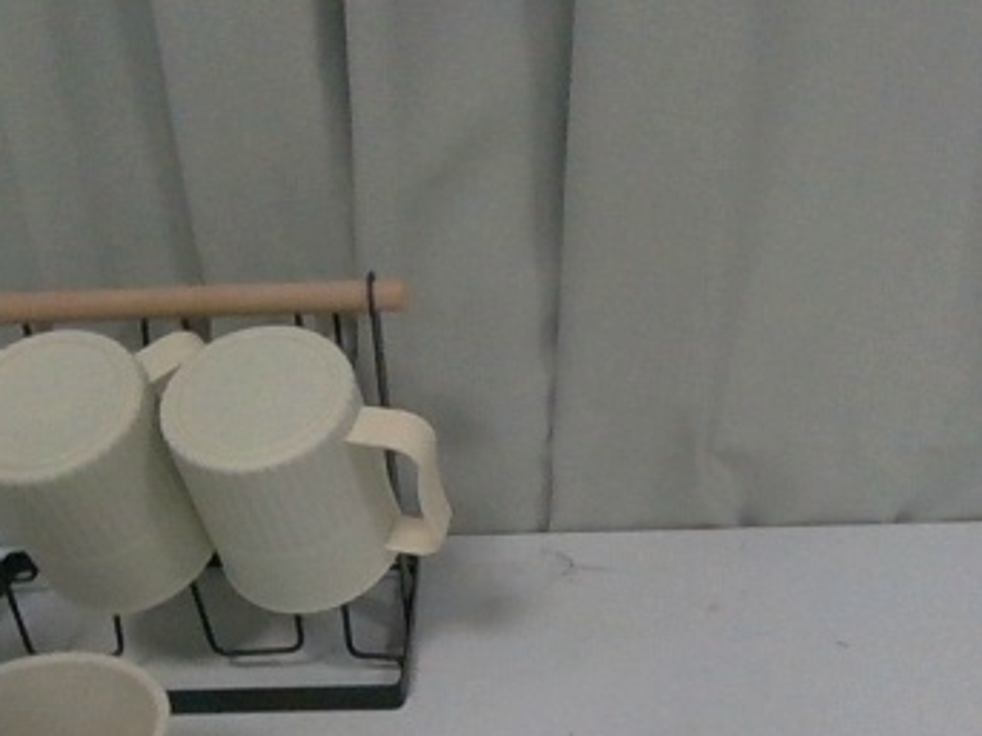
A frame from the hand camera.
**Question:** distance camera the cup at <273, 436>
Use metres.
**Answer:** Approximately 0.420 metres.

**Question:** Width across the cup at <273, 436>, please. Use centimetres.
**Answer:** My estimate is 8.8 centimetres.

